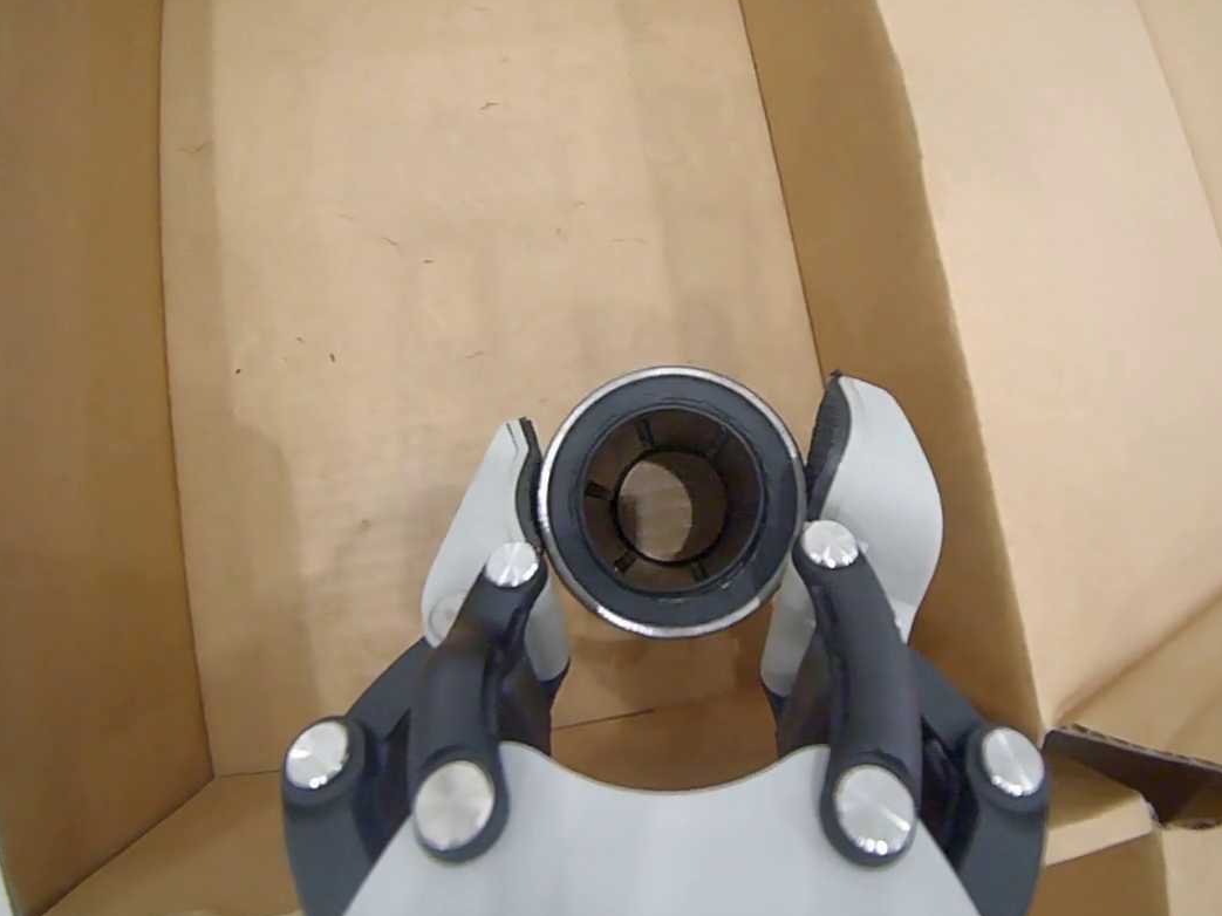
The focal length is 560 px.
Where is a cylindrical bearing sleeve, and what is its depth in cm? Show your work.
Pixel: (669, 600)
Opposite edges: (620, 627), (718, 375)
Size in pixels = sqrt((718 - 620)^2 + (627 - 375)^2) = 270 px
Real size ≈ 5.0 cm
Depth = focal length * real size / size in pixels = 560 * 5.0 / 270 = 10.4 cm
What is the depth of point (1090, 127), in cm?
16.9
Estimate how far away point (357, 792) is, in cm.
6.5
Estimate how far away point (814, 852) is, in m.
0.054
